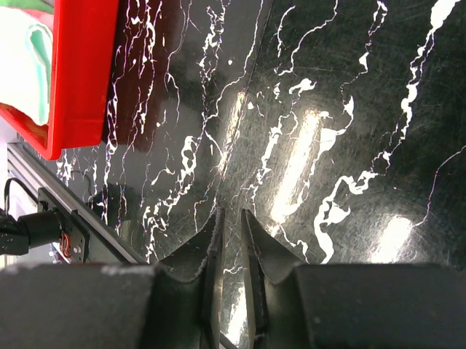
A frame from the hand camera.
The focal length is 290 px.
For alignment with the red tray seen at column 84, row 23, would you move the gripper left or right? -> left
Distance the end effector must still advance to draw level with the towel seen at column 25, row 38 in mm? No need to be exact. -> 265
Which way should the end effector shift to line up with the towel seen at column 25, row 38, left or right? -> left
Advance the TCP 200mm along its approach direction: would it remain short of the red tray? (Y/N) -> Y
